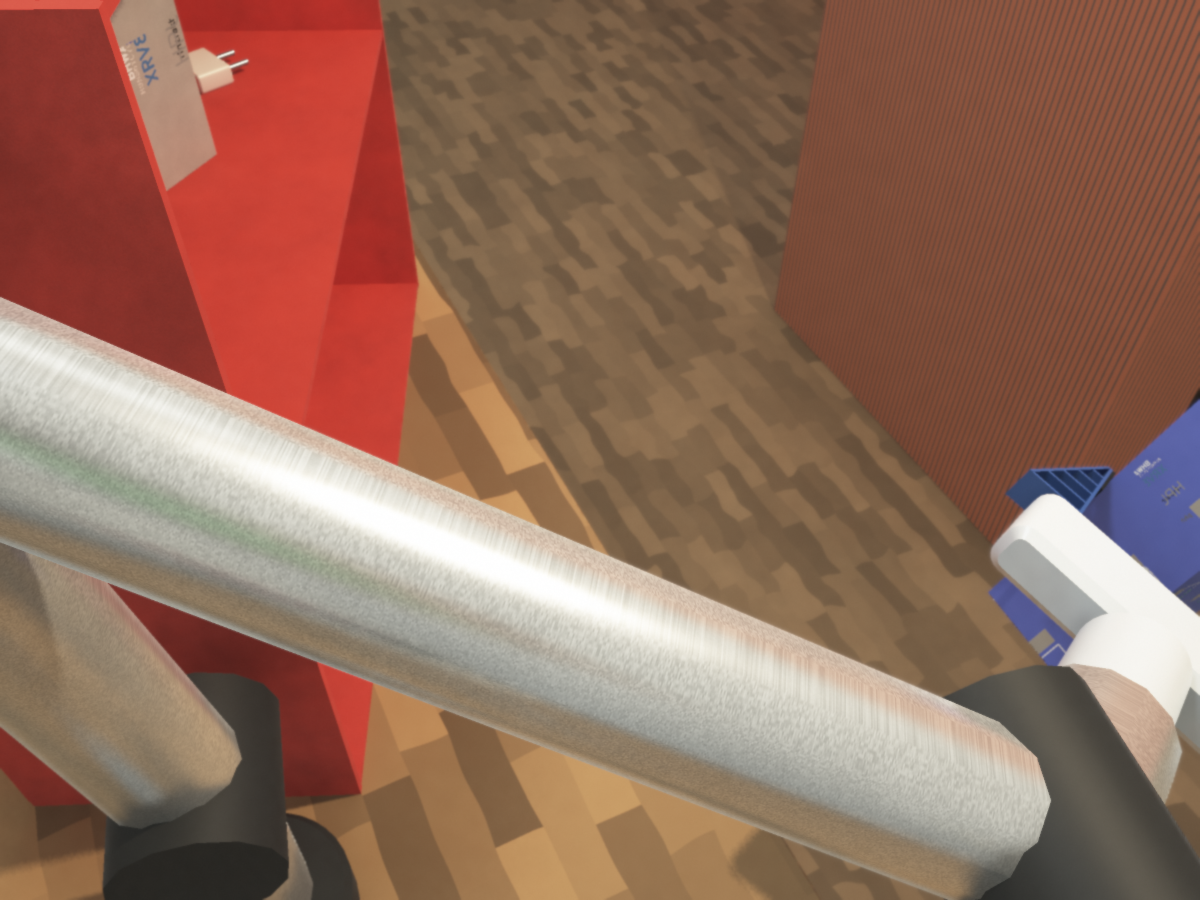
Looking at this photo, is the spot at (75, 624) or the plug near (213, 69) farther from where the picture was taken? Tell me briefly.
The plug near (213, 69) is farther.
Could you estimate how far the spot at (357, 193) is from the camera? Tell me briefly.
It's roughly 93.7 cm from the lens.
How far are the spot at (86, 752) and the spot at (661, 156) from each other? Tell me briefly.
Estimated: 256.4 cm.
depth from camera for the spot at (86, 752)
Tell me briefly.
Depth: 40.2 cm.
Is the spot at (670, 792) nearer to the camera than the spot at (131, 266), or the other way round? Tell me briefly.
Going with the spot at (670, 792).
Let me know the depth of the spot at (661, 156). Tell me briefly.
278.6 cm.
